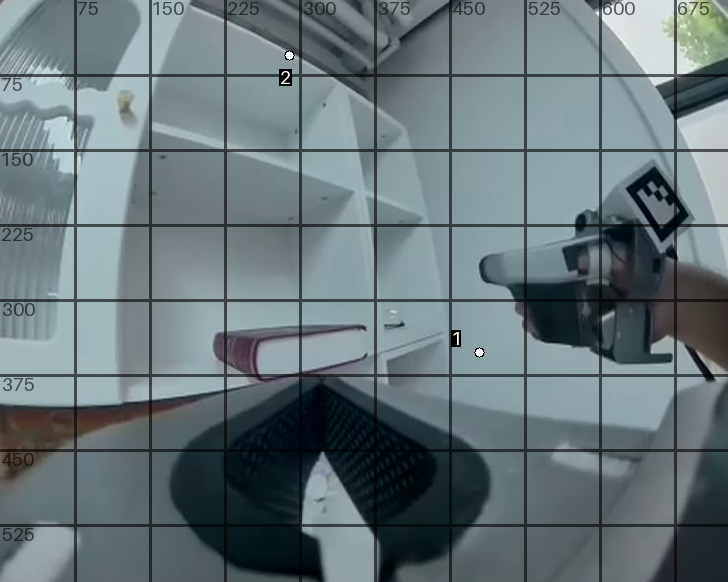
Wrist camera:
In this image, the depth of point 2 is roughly 0.41 metres.
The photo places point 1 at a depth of 0.94 metres.
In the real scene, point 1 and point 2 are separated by 1.07 metres, point to point.
